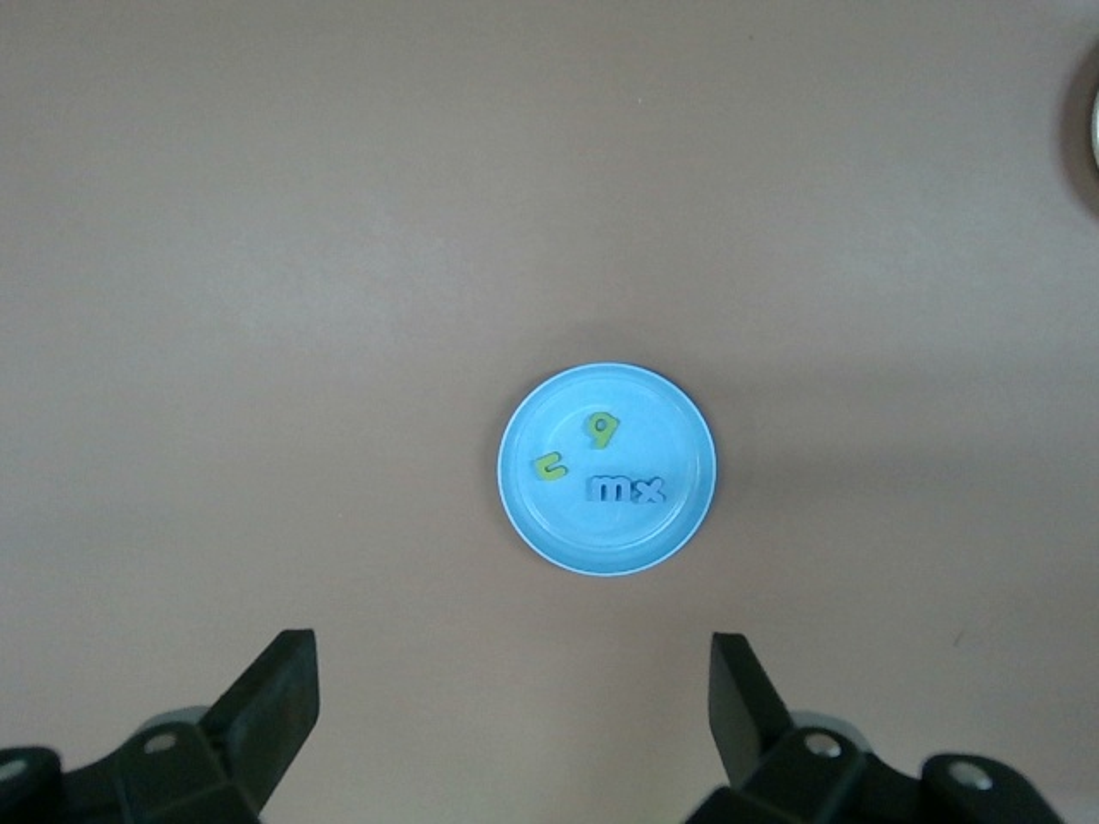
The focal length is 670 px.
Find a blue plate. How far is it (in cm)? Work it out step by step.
Position in the image: (608, 459)
Endpoints: (498, 468), (715, 468)
Size in the image = 715 - 498 = 217 px
True size ≈ 19.9 cm
Distance = focal length * true size / size in the image = 670 * 19.9 / 217 = 61.4 cm
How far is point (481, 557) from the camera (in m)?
0.650
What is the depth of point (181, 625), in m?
0.665
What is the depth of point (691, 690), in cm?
66.6
